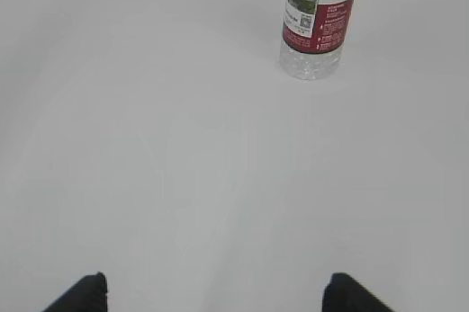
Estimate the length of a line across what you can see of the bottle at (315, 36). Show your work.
Actual size ≈ 5.9 cm
Edge pixels: (283, 33), (343, 40)
Apparent size = √((343 − 283)² + (40 − 33)²) = 60 px
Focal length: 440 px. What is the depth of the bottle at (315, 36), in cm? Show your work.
Distance = focal length × actual size ÷ apparent size = 440 × 5.9 ÷ 60 = 43.3 cm
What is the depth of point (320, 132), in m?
0.43
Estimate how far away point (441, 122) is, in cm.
43.3
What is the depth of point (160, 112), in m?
0.45
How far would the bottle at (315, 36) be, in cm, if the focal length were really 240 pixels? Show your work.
Distance = focal length × actual size ÷ apparent size = 240 × 5.9 ÷ 60 = 23.6 cm
